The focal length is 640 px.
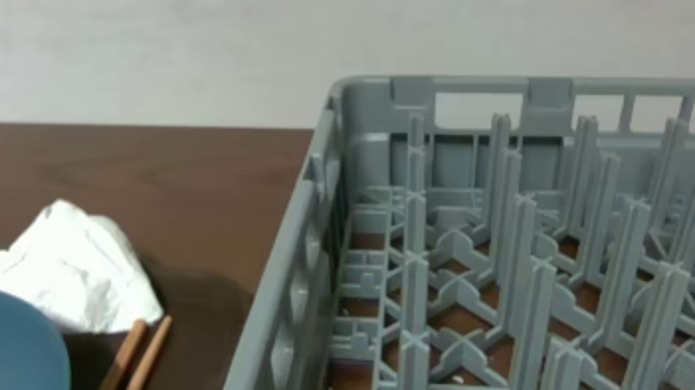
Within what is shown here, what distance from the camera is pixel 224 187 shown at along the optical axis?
0.533m

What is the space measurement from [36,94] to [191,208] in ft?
0.877

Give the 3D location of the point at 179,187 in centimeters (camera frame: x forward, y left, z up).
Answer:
(53.4, 14.0, 0.6)

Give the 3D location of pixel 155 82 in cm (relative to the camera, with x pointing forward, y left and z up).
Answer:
(62.9, 18.7, 11.0)

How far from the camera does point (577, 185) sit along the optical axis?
0.433 m

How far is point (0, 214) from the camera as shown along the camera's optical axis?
499 millimetres

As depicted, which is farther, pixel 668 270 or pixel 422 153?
pixel 422 153

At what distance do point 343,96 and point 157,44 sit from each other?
0.836ft

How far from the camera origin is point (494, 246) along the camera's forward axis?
39.8cm

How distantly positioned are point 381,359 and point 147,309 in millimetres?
143

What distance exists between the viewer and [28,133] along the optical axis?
2.114 feet

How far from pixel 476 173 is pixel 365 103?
99 mm

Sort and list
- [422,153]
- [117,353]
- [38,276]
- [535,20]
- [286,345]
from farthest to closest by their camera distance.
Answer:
[535,20] → [422,153] → [38,276] → [117,353] → [286,345]

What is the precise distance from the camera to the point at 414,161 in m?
0.467

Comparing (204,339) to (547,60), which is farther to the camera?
(547,60)

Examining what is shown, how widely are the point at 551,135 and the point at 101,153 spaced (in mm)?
398

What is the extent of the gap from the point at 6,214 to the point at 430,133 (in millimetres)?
334

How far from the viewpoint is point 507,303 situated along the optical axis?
1.165 feet

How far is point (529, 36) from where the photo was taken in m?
0.568

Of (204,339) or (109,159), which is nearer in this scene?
(204,339)

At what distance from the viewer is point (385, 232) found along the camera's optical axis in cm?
45.0

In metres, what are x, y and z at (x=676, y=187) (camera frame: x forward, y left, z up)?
(0.447, -0.228, 0.005)

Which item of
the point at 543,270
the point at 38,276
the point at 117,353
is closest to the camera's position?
the point at 543,270
